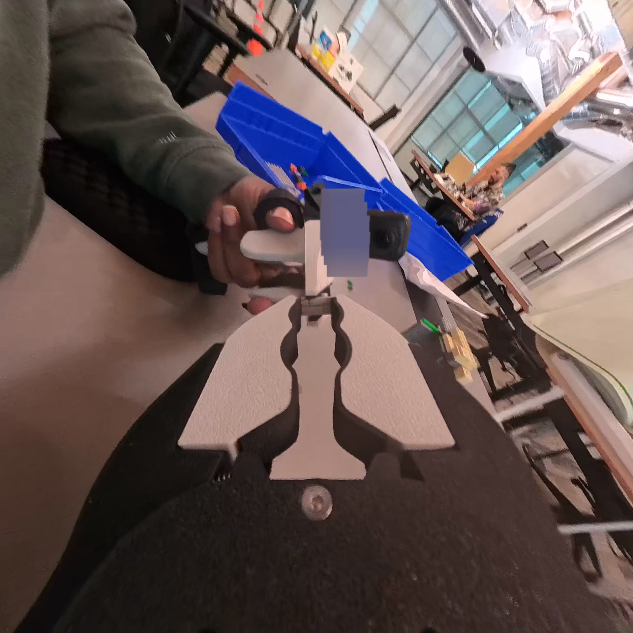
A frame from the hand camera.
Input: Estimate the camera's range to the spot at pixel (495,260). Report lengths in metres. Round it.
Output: 1.98 metres.
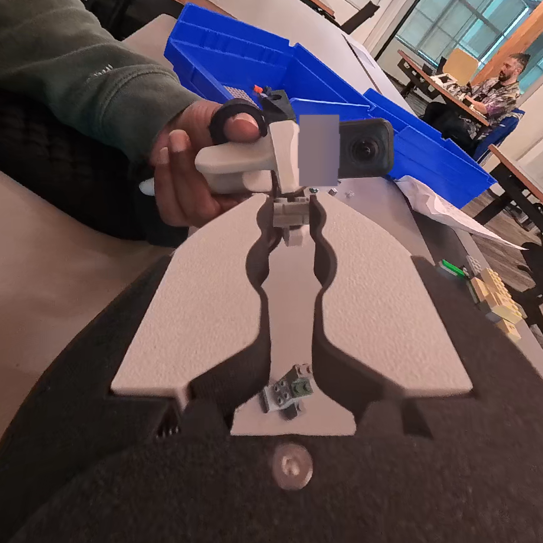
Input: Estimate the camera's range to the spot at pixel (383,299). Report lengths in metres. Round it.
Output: 0.08 metres.
